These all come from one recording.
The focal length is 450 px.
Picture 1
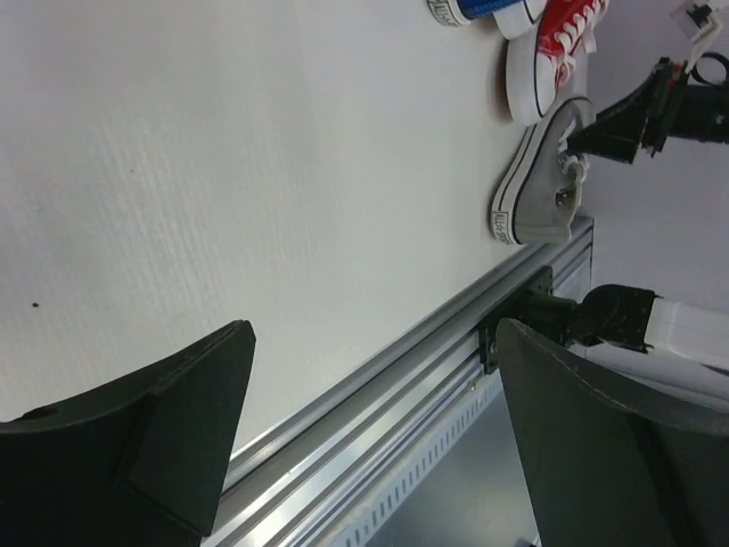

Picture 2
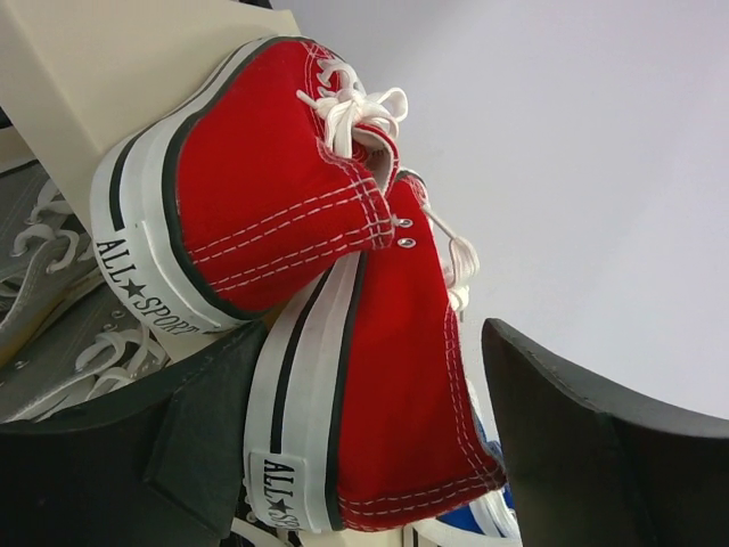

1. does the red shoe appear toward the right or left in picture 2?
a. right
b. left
b.
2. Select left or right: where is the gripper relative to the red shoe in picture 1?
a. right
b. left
b.
